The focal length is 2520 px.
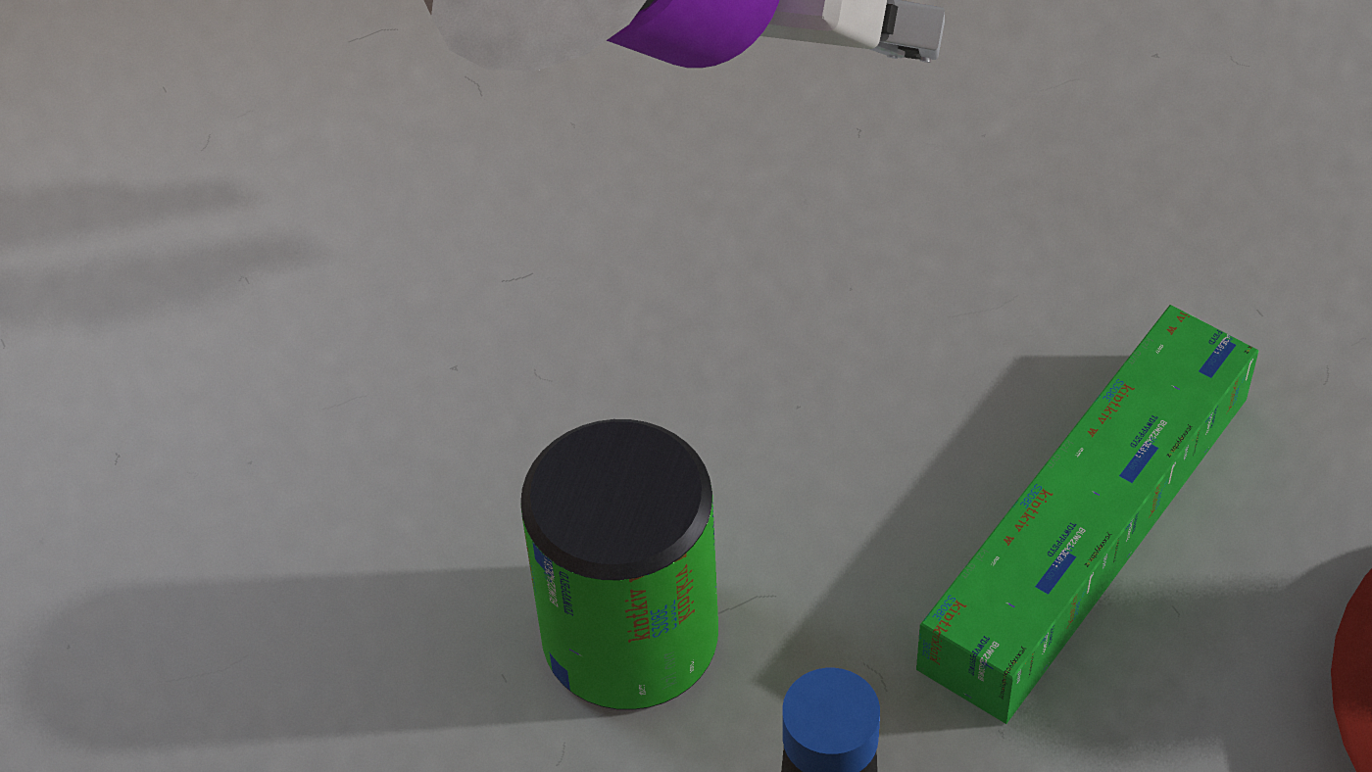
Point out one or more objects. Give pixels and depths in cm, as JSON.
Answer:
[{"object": "box", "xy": [1085, 513], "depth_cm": 104.0}]

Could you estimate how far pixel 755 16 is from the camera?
0.949 meters

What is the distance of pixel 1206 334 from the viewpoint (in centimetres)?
109.2

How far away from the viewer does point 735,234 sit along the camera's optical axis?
1.184 metres

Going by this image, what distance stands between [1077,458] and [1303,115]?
263 mm

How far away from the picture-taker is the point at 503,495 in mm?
1101

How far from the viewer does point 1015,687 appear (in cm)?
100.7

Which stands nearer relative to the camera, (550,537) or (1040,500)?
(550,537)

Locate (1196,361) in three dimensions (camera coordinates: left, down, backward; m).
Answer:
(-0.219, -0.010, -1.084)

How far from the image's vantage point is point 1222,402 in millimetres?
1076

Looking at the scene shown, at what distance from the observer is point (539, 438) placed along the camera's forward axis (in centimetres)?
111.8

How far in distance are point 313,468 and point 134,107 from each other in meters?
0.243

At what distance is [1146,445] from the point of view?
3.475 feet

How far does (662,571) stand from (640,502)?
0.096 ft

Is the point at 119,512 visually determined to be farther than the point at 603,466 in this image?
Yes

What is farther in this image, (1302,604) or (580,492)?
(1302,604)

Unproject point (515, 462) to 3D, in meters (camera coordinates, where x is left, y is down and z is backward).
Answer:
(0.075, 0.034, -1.111)

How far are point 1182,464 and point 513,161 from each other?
358 millimetres
